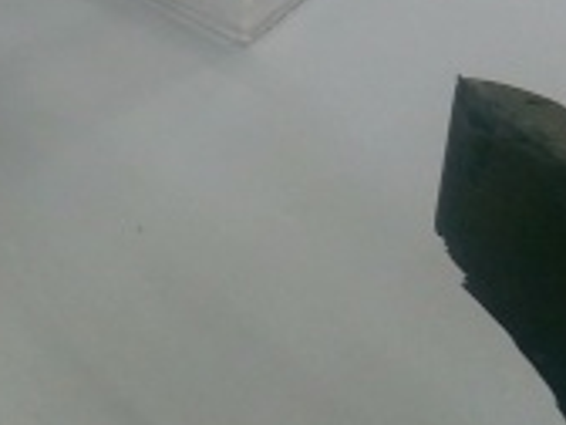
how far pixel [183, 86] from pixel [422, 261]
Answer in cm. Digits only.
10.2

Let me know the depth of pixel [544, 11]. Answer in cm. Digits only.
30.6

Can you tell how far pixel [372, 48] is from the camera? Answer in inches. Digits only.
11.1

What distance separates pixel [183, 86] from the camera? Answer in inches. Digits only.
10.3

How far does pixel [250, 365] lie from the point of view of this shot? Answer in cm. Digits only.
20.1

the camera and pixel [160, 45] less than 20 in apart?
yes

